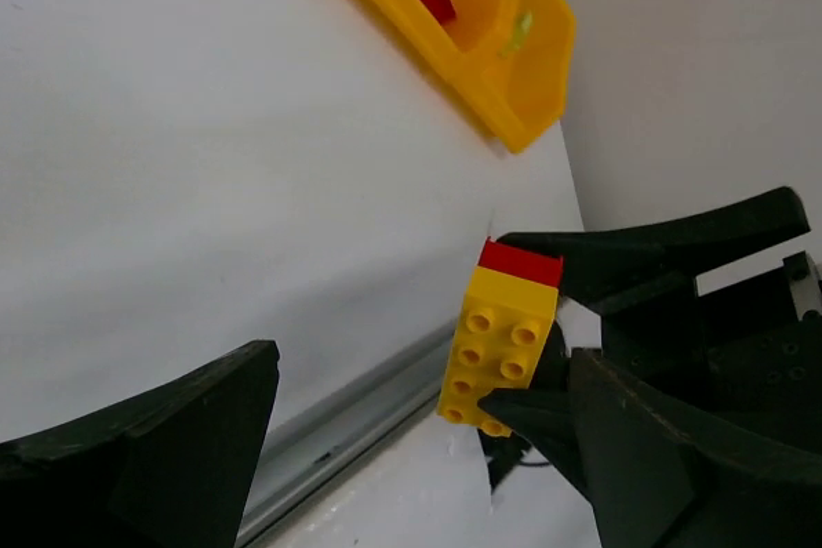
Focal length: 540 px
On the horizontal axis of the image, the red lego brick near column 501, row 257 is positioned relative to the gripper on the right.
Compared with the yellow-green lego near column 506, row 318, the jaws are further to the left in the image.
